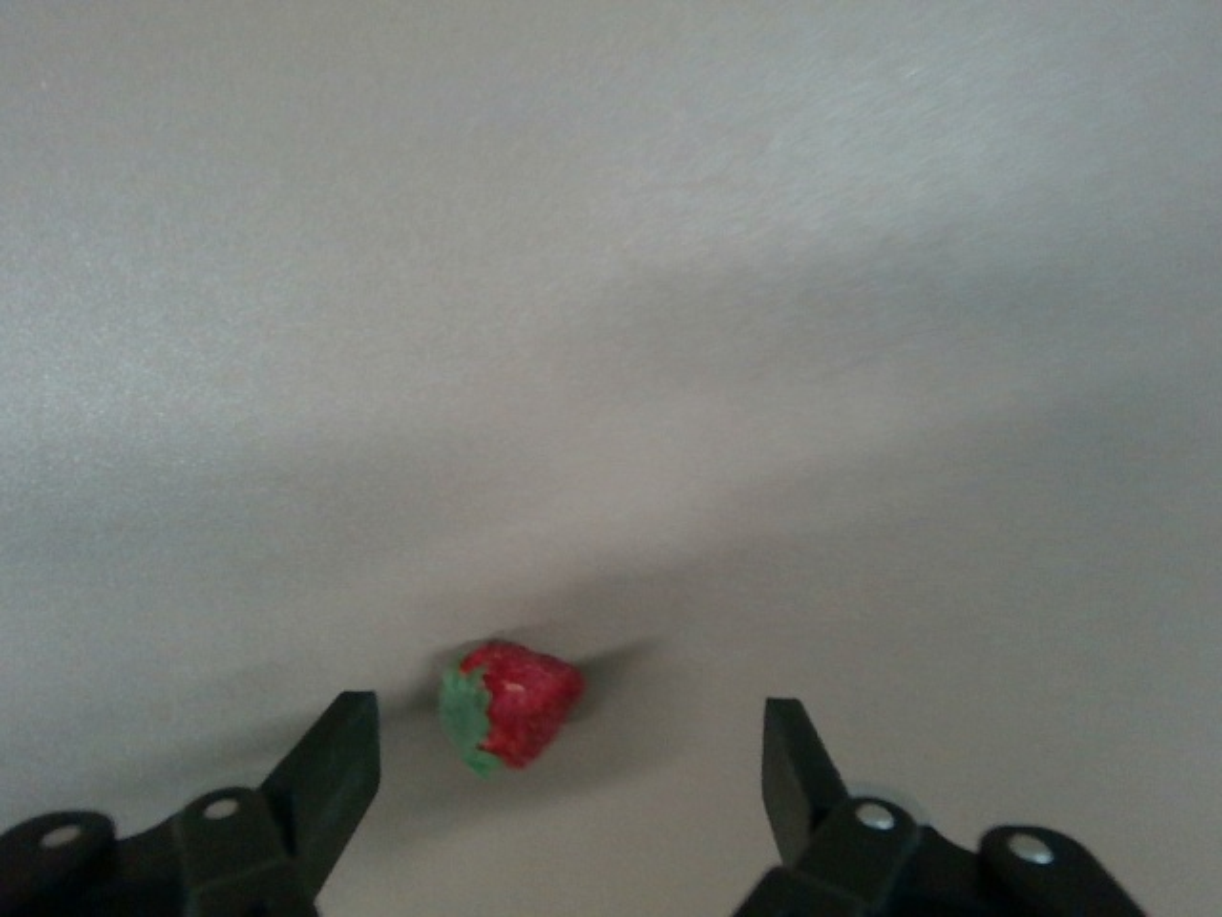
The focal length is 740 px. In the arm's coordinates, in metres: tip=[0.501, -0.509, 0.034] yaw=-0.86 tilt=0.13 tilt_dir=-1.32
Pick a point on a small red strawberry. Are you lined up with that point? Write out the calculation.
Small red strawberry: at (510, 696)
Spot straight below the gripper: (566, 710)
Offset right in the picture ≈ -0.013 m
Offset up in the picture ≈ 0.006 m
Picture right, in the arm's axes = (cos(yaw), sin(yaw)) = (cos(-0.86), sin(-0.86)) = (0.652, -0.758)
Picture up, in the arm's axes = (-sin(yaw), cos(yaw)) = (0.758, 0.652)
Move = offset right × picture right + offset up × picture up = -0.013 × (0.652, -0.758) + 0.006 × (0.758, 0.652) = (-0.004, 0.014) m
Goal = tip + move = (0.501, -0.509) + (-0.004, 0.014) = (0.497, -0.495) m
Length of the move = √((-0.004)² + 0.014²) = 0.015 m
Lined up (within 0.02 m)? 0.015 < 0.02, so yes
